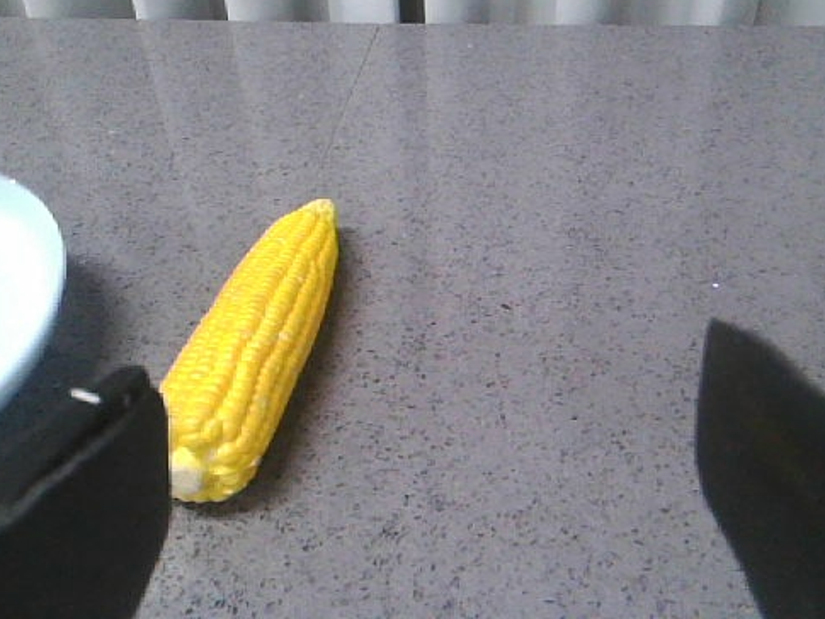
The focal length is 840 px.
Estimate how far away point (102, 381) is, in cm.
10.6
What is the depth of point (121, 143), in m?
0.57
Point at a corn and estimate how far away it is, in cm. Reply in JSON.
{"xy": [228, 385], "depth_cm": 31.7}
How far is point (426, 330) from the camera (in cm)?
40.6
